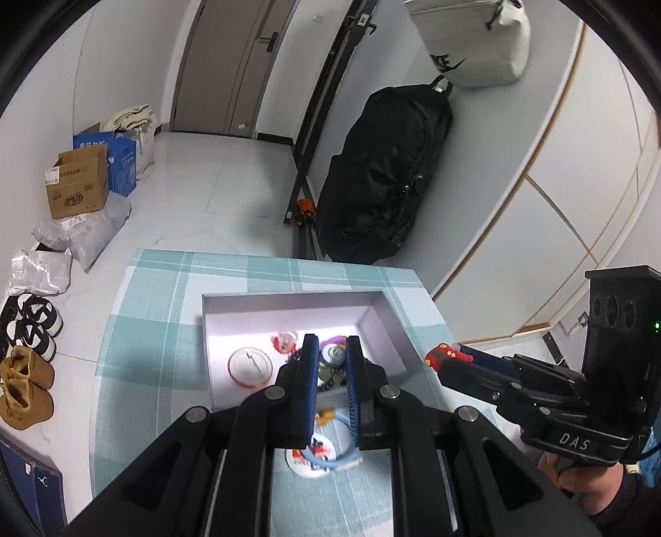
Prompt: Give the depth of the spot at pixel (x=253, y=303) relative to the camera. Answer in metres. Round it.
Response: About 0.21 m

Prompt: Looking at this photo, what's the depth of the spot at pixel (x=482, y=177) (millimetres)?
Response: About 371 mm

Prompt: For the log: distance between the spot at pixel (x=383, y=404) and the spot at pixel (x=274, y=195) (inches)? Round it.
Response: About 56 in

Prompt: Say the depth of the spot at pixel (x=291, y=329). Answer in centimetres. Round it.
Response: About 26 cm

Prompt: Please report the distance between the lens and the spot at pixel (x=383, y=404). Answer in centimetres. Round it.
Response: About 7 cm

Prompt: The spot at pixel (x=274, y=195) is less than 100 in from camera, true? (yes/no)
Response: Yes

